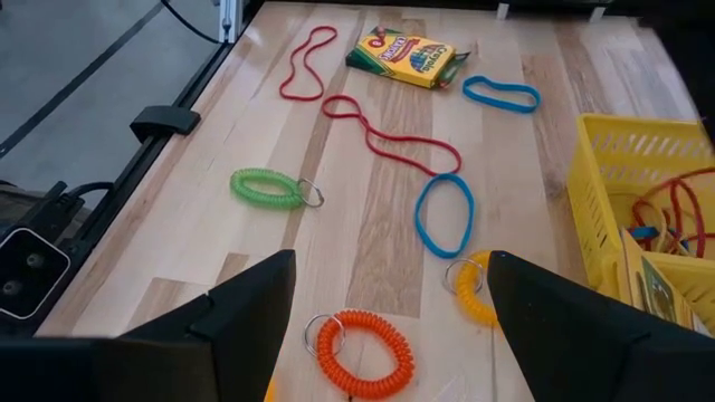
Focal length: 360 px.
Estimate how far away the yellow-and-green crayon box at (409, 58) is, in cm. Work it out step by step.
Real span ≈ 10.8 cm
Endpoints: (358, 44), (456, 71)
Span in the image = √((456 - 358)² + (71 - 44)²) = 102 px
Depth = focal length · real span / span in the image = 360 · 10.8 / 102 = 38.1 cm
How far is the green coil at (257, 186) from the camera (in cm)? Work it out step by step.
Real span ≈ 5.6 cm
Endpoints: (230, 183), (301, 192)
Span in the image = √((301 - 230)² + (192 - 183)²) = 72 px
Depth = focal length · real span / span in the image = 360 · 5.6 / 72 = 28.0 cm
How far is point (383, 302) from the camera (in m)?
0.227
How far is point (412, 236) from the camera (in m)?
0.255
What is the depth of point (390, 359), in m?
0.205
